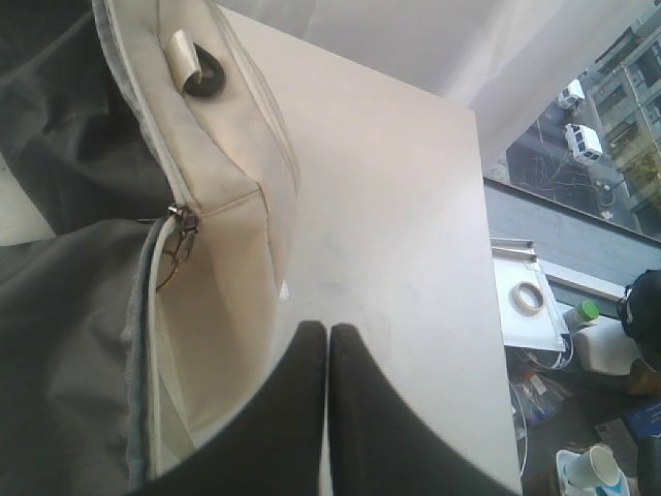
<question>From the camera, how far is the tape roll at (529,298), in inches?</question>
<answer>about 58.4 in</answer>
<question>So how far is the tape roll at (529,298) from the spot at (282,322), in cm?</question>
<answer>about 121.3 cm</answer>
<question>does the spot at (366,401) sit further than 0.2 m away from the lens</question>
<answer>no</answer>
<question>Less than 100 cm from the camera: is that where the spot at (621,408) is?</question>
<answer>no</answer>
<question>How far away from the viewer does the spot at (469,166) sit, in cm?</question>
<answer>about 67.6 cm</answer>
